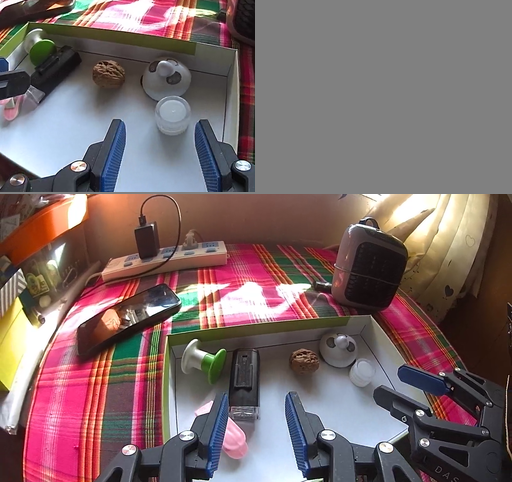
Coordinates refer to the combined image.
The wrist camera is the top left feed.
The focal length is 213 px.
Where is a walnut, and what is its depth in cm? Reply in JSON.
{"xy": [108, 74], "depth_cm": 17.7}
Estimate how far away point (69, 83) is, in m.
0.198
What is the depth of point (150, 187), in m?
0.133
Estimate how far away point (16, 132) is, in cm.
15.7
